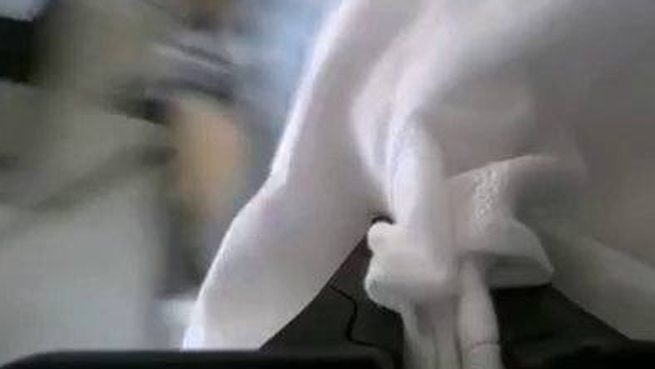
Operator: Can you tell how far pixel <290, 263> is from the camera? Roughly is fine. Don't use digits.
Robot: twelve centimetres
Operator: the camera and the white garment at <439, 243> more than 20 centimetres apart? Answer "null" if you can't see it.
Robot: no
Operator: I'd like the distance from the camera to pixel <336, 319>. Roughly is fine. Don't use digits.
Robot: seven centimetres
